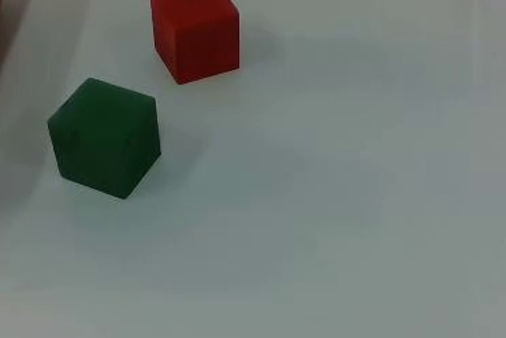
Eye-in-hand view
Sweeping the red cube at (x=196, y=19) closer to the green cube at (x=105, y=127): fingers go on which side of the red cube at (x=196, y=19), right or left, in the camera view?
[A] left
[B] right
B
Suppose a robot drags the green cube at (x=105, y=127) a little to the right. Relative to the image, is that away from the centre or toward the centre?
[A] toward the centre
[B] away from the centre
A
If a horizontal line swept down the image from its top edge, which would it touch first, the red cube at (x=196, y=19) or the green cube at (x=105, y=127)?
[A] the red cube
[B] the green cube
A
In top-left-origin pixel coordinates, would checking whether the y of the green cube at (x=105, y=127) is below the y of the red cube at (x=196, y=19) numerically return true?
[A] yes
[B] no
B
